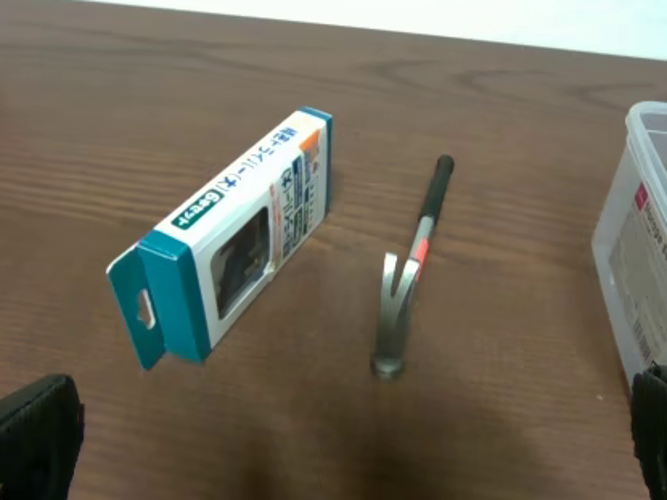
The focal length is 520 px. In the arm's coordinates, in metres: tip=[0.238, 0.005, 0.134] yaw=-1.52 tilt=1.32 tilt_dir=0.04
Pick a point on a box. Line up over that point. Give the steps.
Box: pixel (188, 277)
Spot straight below the gripper: below the picture
Gap right in the picture ≈ -0.073 m
Gap up in the picture ≈ 0.101 m
Picture right, in the arm's axes = (cos(yaw), sin(yaw)) = (cos(-1.52), sin(-1.52)) = (0.051, -0.999)
Picture up, in the arm's axes = (-sin(yaw), cos(yaw)) = (0.999, 0.051)
Move = gap right × picture right + gap up × picture up = -0.073 × (0.051, -0.999) + 0.101 × (0.999, 0.051) = (0.097, 0.078) m
New position = tip + move = (0.238, 0.005) + (0.097, 0.078) = (0.335, 0.083) m
Distance to move = √(0.097² + 0.078²) = 0.124 m
Lined up to begin with (within 0.02 m)? 0.124 ≥ 0.02, so no
